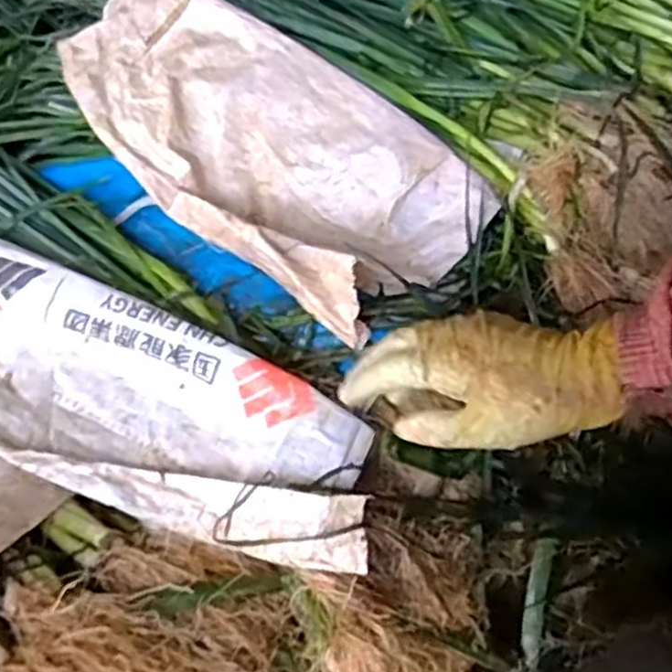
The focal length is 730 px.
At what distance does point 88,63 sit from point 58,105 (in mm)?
67

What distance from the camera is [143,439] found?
0.56 m

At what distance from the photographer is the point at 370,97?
2.178 feet

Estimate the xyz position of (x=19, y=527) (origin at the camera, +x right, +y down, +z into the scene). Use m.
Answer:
(-0.213, 0.128, 0.493)

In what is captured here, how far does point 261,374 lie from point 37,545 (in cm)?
19.1

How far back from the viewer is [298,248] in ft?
1.97

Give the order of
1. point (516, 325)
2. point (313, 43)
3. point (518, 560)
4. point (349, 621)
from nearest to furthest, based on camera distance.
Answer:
point (516, 325) → point (349, 621) → point (518, 560) → point (313, 43)

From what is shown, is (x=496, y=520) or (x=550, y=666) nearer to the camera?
(x=496, y=520)

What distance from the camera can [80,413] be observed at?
1.897 feet

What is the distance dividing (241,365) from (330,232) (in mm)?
177

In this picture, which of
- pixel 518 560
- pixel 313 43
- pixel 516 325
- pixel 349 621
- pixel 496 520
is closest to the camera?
pixel 516 325

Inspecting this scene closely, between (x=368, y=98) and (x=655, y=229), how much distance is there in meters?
0.28

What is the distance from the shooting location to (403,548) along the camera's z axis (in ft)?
1.75

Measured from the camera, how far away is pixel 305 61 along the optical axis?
2.246 feet

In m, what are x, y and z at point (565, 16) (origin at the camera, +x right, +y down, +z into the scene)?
(0.226, -0.316, 0.711)

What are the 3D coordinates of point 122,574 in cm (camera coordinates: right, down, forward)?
(-14.0, 15.6, 48.3)

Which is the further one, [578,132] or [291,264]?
[578,132]

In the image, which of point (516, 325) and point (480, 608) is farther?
point (480, 608)

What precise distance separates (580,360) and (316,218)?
1.086ft

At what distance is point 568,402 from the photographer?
1.279 ft

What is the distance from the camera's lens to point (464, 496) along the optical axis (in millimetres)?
560

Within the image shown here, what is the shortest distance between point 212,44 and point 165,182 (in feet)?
0.52

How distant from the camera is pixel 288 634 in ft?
1.65
